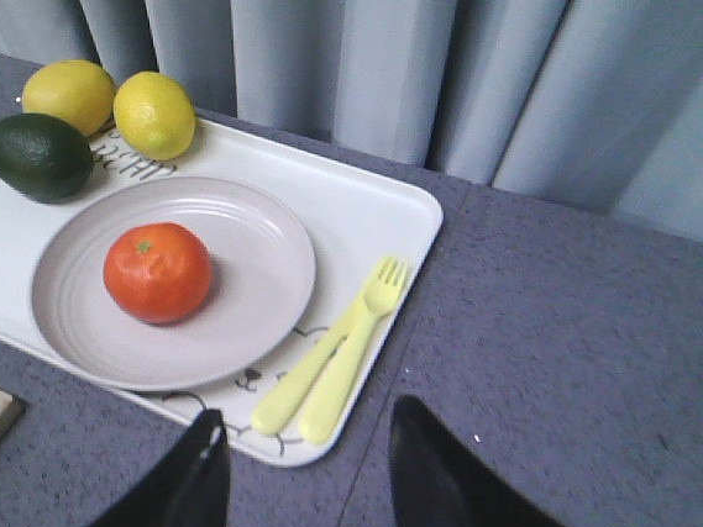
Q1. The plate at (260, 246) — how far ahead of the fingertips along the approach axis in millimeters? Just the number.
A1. 372

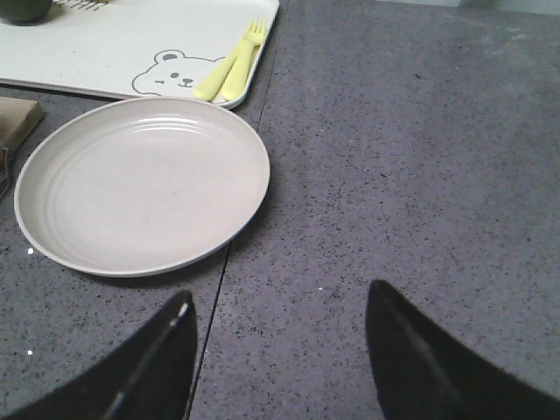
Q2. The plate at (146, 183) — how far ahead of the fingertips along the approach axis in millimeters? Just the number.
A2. 261

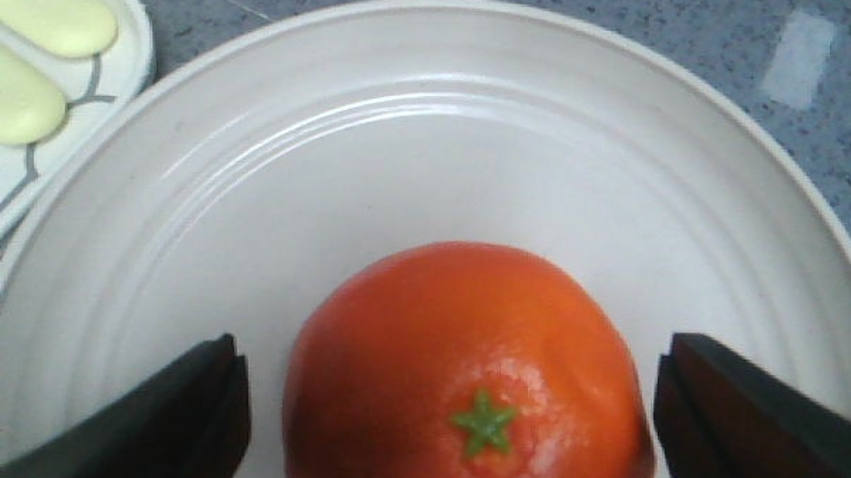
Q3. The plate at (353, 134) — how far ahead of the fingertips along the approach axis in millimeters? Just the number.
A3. 82

